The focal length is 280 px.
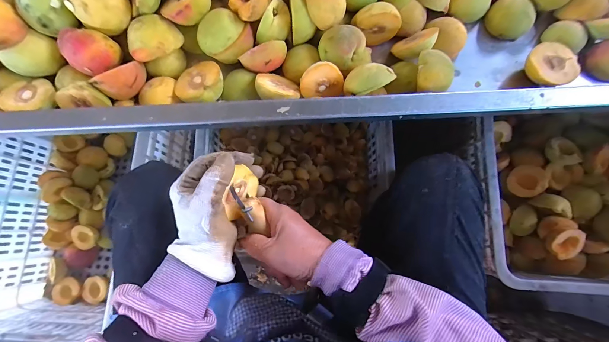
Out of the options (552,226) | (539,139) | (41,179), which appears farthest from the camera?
(41,179)

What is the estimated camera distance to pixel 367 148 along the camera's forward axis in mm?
626

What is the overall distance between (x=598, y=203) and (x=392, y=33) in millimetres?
474

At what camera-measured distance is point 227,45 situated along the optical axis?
0.352 metres

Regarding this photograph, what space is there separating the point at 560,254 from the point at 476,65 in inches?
15.00

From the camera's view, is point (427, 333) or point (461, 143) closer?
point (427, 333)

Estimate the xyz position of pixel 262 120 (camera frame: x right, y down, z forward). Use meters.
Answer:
(-0.050, -0.059, 0.331)

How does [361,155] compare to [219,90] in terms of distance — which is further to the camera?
[361,155]

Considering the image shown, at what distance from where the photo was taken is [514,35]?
0.396 meters

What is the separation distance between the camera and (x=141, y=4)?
13.12 inches

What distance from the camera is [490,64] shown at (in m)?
0.407

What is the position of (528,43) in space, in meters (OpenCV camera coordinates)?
(0.322, -0.183, 0.405)

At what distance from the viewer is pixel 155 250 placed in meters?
0.288

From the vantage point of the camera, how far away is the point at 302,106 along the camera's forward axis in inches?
13.00

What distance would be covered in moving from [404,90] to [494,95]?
104 millimetres

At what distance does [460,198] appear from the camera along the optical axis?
0.286 m

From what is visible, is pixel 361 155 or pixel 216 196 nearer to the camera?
pixel 216 196

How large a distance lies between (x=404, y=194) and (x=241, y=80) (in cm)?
24.4

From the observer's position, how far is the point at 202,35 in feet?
1.156

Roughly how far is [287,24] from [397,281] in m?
0.325

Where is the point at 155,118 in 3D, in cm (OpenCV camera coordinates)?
(-17.4, -6.1, 32.9)

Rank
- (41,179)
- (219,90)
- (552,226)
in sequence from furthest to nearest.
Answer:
(41,179) > (552,226) > (219,90)

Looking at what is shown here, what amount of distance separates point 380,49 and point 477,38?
0.470ft
